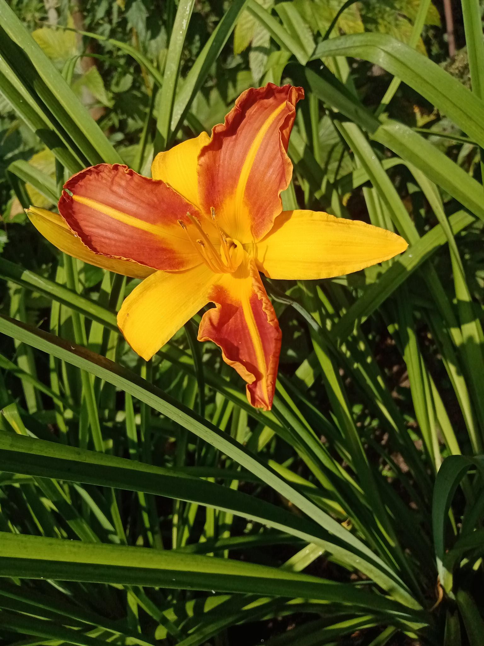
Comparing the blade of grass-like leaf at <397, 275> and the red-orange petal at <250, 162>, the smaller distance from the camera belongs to the red-orange petal.
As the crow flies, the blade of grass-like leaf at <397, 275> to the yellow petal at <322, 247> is 8.8 cm.
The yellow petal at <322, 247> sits 21.1 cm from the camera.
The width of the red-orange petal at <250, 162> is 3.5 cm.
